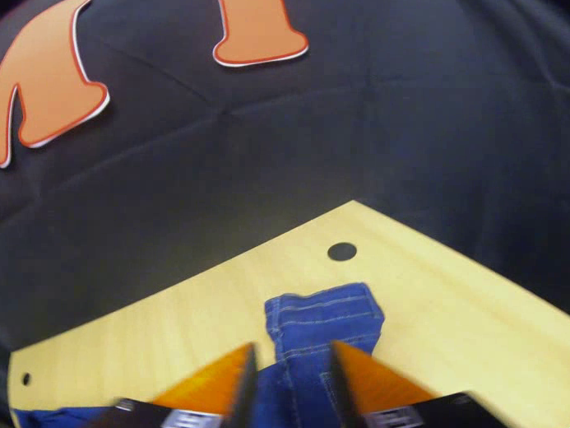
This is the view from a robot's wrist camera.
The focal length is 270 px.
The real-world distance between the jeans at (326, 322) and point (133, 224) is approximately 36.5 centimetres.
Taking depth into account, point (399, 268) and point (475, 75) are 68.4 centimetres apart.
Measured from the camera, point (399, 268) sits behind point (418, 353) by 16.2 centimetres.
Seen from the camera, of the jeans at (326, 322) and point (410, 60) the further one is point (410, 60).
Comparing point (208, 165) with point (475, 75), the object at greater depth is point (475, 75).
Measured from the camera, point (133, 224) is 40.9 centimetres away.
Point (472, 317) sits 26.8 centimetres from the camera.
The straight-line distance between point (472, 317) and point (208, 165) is 49.8 centimetres.
